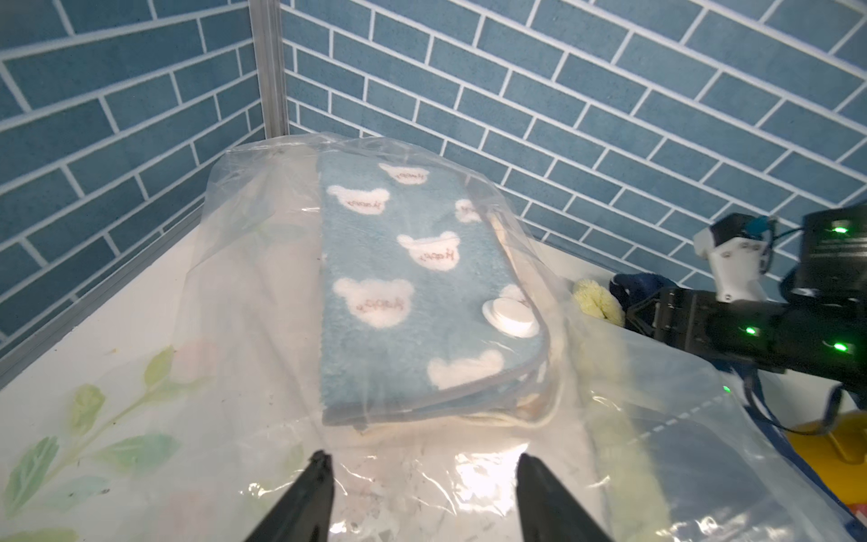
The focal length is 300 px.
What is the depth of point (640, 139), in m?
0.453
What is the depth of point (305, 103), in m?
0.538
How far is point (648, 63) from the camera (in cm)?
39.6
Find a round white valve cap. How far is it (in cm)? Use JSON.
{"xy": [507, 313], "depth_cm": 30.3}
